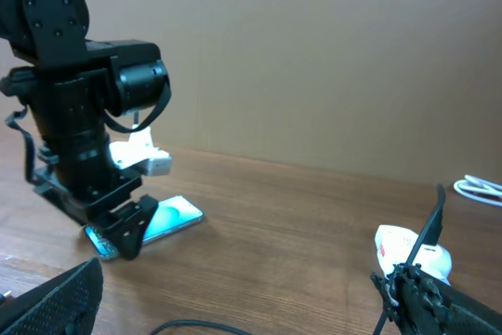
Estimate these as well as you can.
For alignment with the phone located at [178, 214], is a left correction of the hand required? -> yes
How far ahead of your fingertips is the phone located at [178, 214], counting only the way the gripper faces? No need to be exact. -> The phone located at [178, 214]: 28cm.
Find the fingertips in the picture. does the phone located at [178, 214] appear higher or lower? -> The phone located at [178, 214] is higher in the picture.
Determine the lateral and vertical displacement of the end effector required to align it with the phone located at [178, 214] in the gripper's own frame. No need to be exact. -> Move the gripper 10cm to the left and 17cm down.
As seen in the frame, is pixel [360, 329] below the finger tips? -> Yes.
